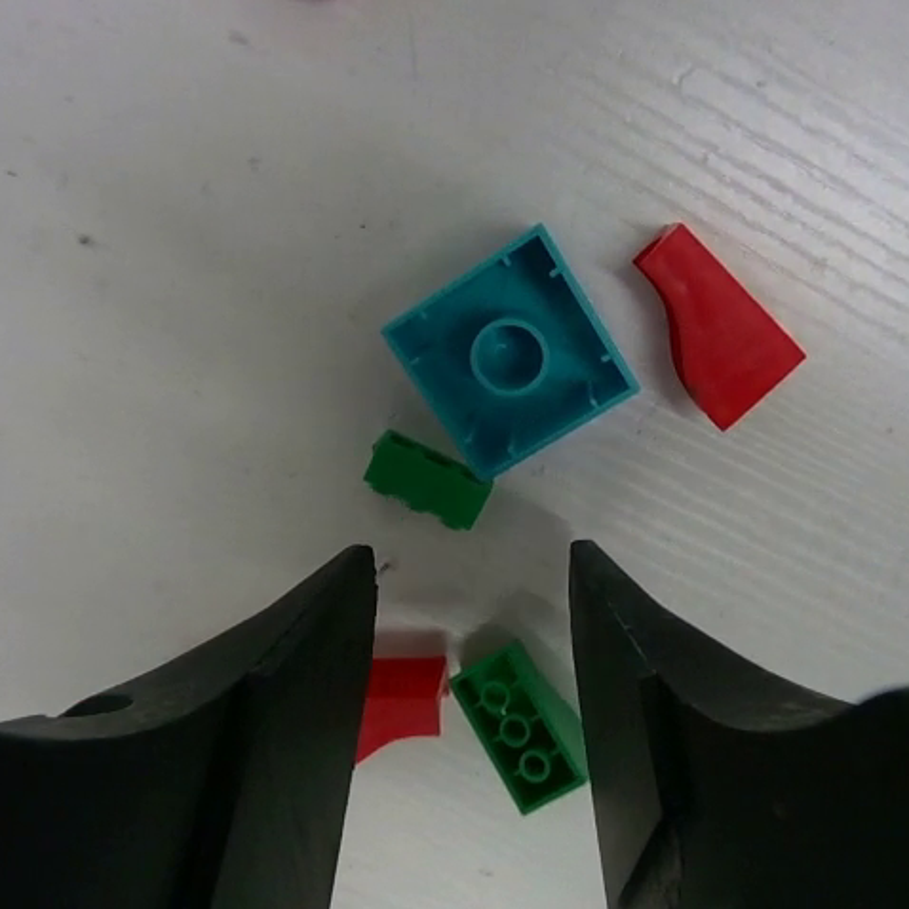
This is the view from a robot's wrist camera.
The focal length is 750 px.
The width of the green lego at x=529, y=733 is two centimetres.
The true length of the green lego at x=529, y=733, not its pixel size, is three centimetres.
